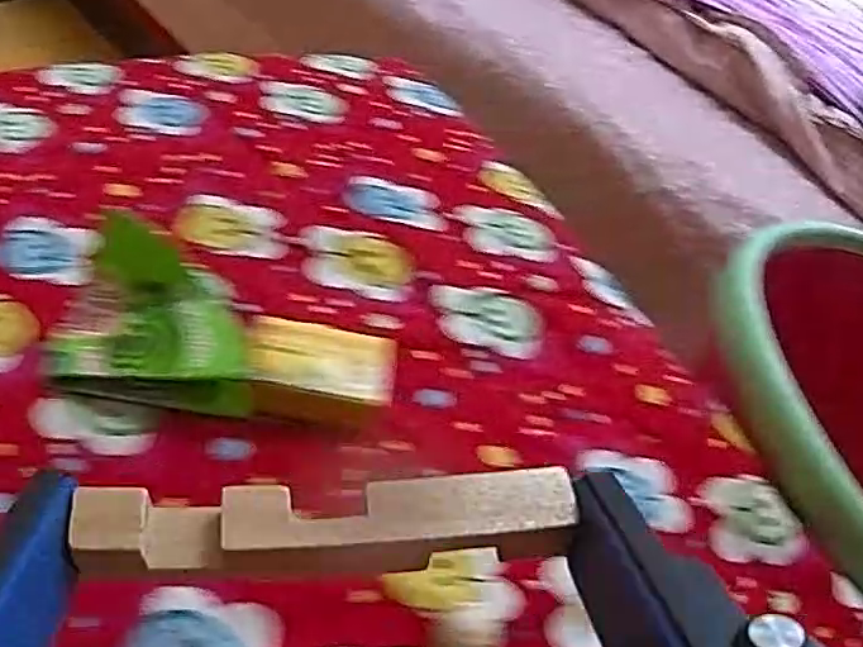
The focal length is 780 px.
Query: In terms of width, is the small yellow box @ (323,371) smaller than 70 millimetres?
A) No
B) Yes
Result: B) Yes
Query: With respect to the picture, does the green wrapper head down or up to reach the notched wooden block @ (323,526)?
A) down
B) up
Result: A) down
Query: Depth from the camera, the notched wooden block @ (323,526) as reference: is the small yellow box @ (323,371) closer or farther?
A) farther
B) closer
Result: A) farther
